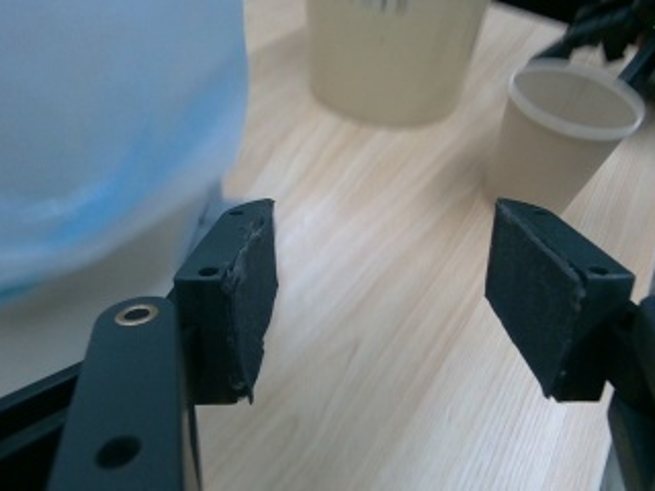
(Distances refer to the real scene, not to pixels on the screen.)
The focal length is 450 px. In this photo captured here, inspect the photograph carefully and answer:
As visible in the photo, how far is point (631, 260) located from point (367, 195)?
0.176 m

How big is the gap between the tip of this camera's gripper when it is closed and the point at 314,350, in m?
0.128

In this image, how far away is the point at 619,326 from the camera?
0.074m

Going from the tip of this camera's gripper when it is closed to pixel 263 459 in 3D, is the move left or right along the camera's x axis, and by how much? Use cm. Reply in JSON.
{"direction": "left", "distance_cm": 4.4}

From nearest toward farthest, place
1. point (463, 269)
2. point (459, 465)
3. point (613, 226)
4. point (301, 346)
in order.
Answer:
point (459, 465), point (301, 346), point (463, 269), point (613, 226)

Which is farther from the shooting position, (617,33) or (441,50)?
(617,33)

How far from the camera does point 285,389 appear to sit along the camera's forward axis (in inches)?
8.37

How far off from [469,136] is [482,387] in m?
0.213

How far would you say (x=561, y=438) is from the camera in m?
0.200

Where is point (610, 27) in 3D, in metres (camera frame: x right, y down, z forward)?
(0.239, -0.184, 0.358)

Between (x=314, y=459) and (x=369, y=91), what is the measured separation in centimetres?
25.2

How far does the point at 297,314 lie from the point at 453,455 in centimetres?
10.2

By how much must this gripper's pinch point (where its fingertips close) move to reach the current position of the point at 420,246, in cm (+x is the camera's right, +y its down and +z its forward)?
(4.1, -0.1, 16.2)

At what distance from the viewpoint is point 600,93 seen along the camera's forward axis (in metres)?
0.259

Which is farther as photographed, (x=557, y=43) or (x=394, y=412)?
(x=557, y=43)

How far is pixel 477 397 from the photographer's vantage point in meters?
0.212

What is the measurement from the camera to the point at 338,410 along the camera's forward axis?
8.15 inches

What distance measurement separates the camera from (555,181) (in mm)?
250

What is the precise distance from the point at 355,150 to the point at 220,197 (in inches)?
4.32

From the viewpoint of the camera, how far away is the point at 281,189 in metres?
0.302

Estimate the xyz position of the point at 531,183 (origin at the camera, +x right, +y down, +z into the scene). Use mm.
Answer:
(122, -37, 258)

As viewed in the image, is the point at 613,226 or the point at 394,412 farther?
the point at 613,226

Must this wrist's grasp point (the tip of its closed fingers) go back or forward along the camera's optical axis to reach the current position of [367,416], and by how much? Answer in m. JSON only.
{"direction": "forward", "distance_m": 0.095}

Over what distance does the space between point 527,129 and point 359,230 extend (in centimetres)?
11.3

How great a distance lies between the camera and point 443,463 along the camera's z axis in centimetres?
19.2

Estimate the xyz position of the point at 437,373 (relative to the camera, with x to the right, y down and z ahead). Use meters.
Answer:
(0.055, 0.064, 0.220)

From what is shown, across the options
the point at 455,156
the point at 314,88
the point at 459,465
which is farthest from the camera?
the point at 314,88
